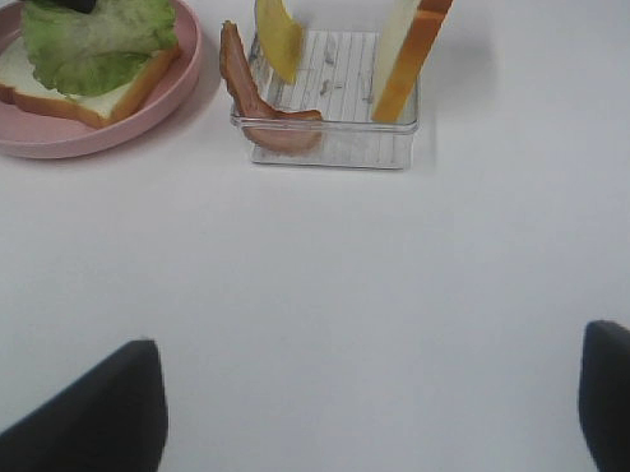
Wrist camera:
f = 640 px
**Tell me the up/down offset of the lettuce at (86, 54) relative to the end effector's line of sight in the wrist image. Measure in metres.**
Up by 0.008 metres.

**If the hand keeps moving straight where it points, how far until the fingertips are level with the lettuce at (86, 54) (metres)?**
0.399 metres.

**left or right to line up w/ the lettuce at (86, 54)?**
Left.

